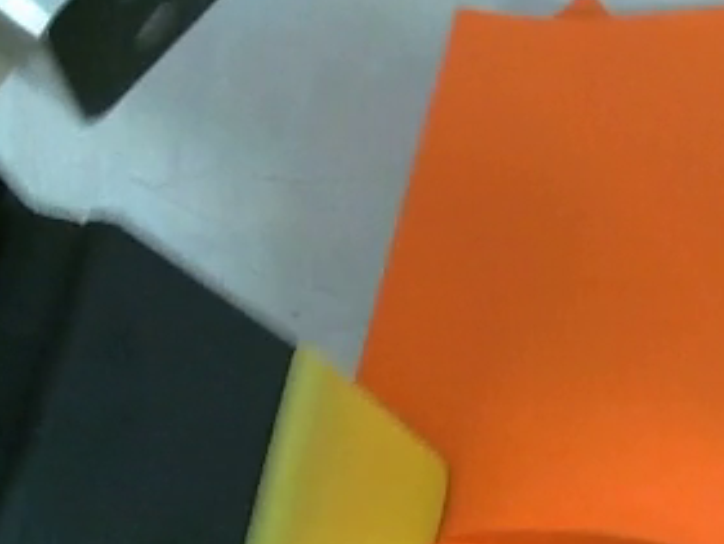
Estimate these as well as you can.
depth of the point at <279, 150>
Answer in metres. approx. 0.254 metres
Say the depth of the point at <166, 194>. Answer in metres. approx. 0.284 metres
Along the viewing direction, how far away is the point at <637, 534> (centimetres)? approx. 16.0 centimetres
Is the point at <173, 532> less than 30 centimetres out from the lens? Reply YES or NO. YES
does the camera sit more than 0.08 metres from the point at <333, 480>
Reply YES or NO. YES
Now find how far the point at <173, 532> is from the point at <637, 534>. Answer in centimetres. approx. 7.3 centimetres
